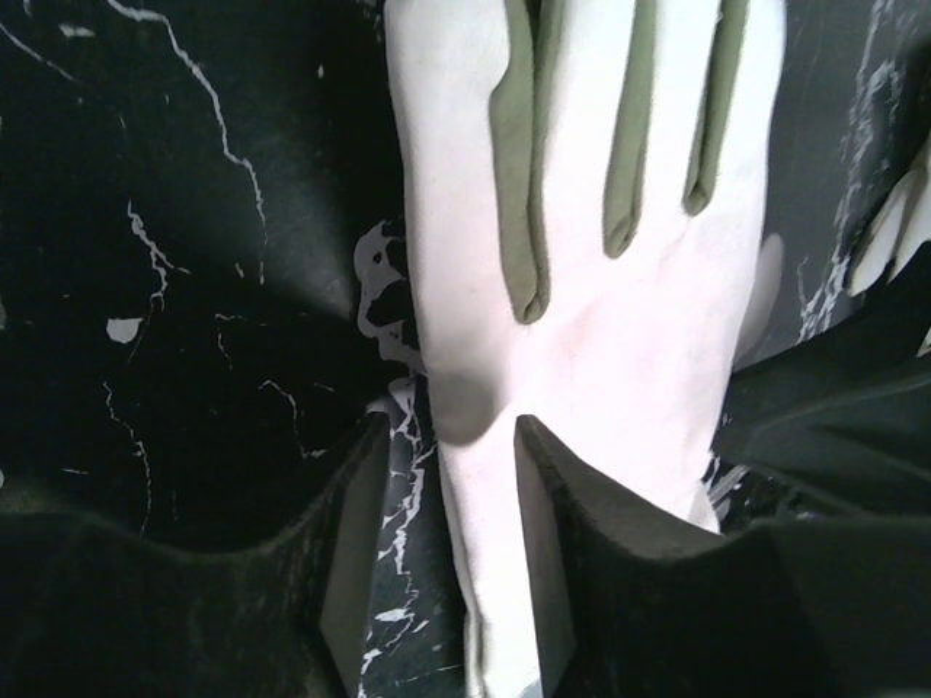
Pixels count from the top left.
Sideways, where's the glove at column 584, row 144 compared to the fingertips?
Roughly 0.031 metres right.
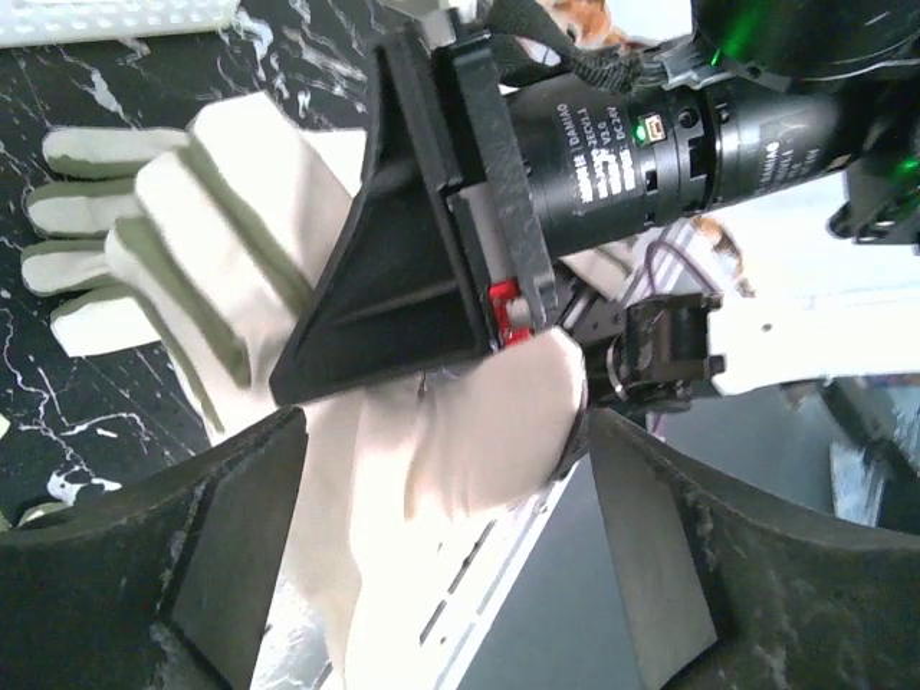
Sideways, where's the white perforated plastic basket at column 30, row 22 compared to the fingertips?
Roughly 0.242 metres left.
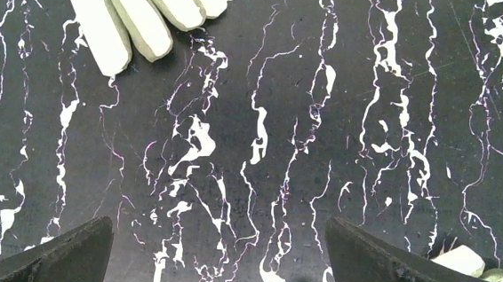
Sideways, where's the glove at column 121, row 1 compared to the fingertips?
Roughly 0.092 metres left.
